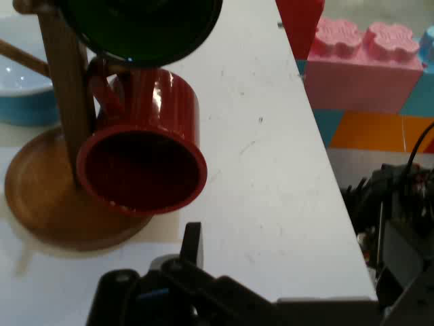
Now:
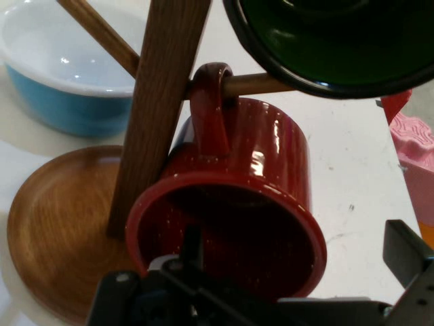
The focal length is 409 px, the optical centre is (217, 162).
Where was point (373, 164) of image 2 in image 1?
[277, 80]
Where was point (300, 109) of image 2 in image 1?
[213, 51]
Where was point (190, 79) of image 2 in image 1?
[86, 71]
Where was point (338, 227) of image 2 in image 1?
[251, 136]
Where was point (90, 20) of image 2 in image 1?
[8, 51]
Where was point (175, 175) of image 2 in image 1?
[94, 133]
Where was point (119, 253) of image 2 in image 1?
[88, 196]
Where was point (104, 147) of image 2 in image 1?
[57, 127]
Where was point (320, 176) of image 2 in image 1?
[234, 102]
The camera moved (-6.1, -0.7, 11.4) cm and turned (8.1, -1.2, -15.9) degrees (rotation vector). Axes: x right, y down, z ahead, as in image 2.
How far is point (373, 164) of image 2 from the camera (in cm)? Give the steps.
Match in image 1: (277, 80)
Lens distortion: small
Corrected for the turn = (277, 80) rotated by (-8.1, 1.2, 15.9) degrees = (297, 158)
Disparity in x = 297 - 373 = -76 px
Pixels from centre = 297 - 217 = 80 px
Depth = (focal length · move right - pixels from centre · move ahead) / disparity = (409 · (-6.1) - 80 · 11.4) / (-76) = (-2494.9 - 912) / (-76) = -3406.9 / (-76) = 44.8 cm
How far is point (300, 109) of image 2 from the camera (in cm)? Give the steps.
Match in image 1: (213, 51)
Lens distortion: small
Corrected for the turn = (213, 51) rotated by (-8.1, 1.2, 15.9) degrees = (243, 115)
Disparity in x = 243 - 300 = -57 px
Pixels from centre = 243 - 217 = 26 px
Depth = (focal length · move right - pixels from centre · move ahead) / disparity = (409 · (-6.1) - 26 · 11.4) / (-57) = (-2494.9 - 296.4) / (-57) = -2791.3 / (-57) = 49.0 cm
